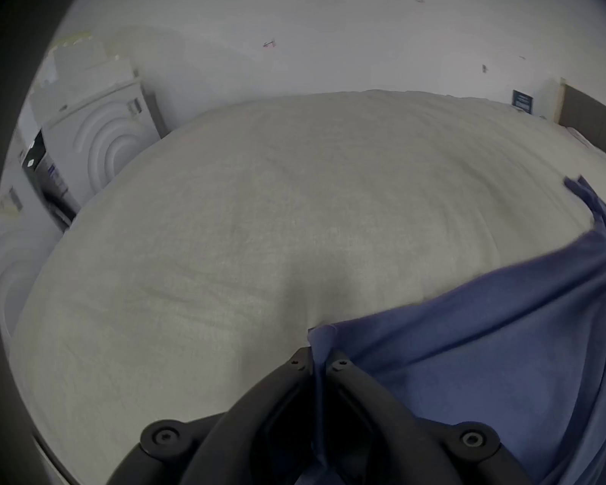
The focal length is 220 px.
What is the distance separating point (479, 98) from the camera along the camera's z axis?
638 millimetres

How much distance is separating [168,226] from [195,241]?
0.198 feet

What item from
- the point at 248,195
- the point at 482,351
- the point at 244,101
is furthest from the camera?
the point at 244,101

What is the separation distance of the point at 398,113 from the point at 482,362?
450 mm

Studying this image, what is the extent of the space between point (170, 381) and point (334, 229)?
0.508 feet

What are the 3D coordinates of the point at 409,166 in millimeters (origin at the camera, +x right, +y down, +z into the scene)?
(114, -86, 208)

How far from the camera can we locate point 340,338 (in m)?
0.10

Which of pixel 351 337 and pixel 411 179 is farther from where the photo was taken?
pixel 411 179

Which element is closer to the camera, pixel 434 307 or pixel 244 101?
pixel 434 307

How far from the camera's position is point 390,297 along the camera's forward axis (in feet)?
0.38

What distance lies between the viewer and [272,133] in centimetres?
34.4

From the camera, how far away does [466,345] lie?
9.1 centimetres

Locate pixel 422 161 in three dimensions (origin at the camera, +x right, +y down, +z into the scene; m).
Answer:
(0.136, -0.097, 0.214)

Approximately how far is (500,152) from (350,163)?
264 mm

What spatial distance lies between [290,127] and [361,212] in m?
0.27

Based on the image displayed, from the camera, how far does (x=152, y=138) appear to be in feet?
2.55

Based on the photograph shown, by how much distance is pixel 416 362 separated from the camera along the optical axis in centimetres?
9.2

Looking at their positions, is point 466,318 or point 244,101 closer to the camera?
point 466,318

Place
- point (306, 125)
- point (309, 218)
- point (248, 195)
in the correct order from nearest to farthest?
point (309, 218) → point (248, 195) → point (306, 125)

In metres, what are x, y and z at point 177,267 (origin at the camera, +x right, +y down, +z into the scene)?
(-0.107, 0.019, 0.164)

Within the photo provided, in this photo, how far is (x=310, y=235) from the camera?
16.0cm

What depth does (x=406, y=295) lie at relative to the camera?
114 mm

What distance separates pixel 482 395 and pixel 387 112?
46.7 centimetres
